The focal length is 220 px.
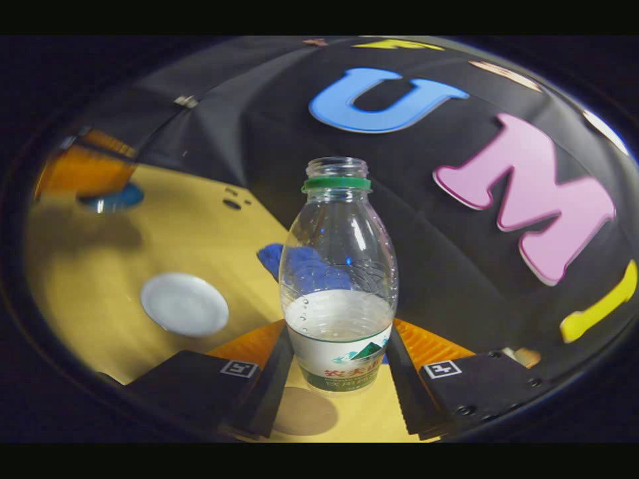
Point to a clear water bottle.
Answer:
(339, 279)

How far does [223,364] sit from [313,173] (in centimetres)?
11.2

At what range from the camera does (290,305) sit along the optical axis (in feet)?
0.356

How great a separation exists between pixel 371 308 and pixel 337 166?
8.1cm

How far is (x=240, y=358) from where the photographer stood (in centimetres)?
8.8

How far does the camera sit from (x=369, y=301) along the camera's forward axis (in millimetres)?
99

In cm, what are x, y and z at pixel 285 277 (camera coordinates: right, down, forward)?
(-1.7, 2.1, 11.0)

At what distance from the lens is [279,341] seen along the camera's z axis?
0.366 feet

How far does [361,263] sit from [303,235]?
0.104 ft

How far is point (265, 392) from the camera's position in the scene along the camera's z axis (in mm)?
63

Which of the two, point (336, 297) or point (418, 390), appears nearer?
point (418, 390)

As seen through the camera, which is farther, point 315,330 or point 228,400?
point 315,330

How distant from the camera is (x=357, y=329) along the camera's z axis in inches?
3.87

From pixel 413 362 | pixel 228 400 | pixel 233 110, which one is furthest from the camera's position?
pixel 233 110

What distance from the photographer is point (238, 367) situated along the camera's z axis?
7.3cm

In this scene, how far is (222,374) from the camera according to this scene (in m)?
0.065

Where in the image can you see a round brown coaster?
(305, 411)

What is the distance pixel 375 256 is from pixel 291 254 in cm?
4.0

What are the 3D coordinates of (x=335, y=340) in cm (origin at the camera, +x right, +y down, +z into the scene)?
(0.8, 5.7, 9.8)
